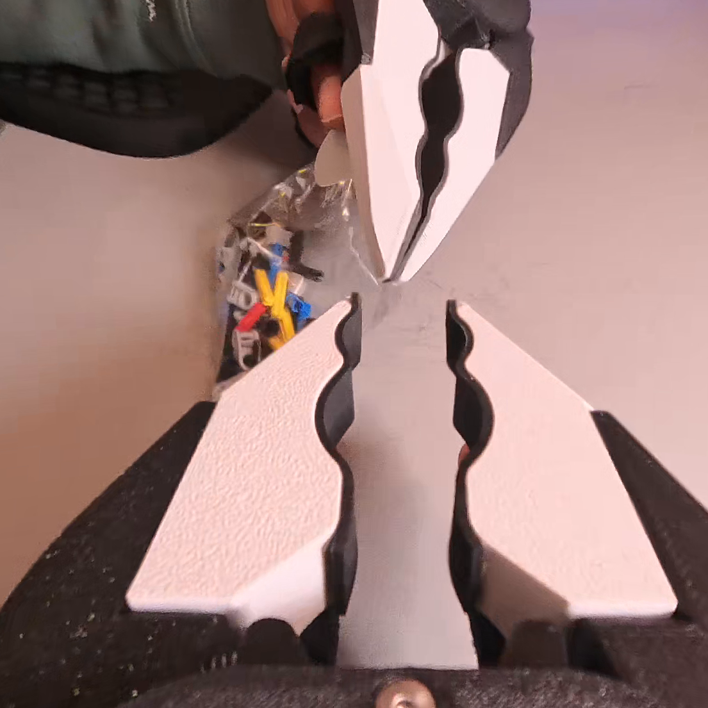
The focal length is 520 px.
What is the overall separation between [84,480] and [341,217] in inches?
5.23

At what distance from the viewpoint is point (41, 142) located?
32.2 centimetres

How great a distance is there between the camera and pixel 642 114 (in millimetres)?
305

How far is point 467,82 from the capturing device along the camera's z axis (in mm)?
180

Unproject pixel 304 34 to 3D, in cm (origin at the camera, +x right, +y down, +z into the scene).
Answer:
(-1.6, -11.4, 18.6)

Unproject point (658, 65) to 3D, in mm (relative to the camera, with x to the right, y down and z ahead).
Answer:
(214, -202, 337)

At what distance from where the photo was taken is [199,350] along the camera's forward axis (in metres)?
0.226

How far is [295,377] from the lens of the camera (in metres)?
0.103

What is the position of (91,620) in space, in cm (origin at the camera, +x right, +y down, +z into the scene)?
(-3.0, 3.1, 6.5)

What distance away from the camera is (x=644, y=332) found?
211mm

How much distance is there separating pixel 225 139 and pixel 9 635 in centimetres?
29.9

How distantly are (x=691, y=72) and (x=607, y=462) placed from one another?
1.259 feet

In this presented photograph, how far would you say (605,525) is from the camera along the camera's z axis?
0.069 meters

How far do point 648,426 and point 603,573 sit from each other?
0.147m

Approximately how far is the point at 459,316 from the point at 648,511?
2.46 inches

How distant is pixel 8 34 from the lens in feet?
1.017

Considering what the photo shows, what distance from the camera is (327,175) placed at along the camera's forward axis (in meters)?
0.201
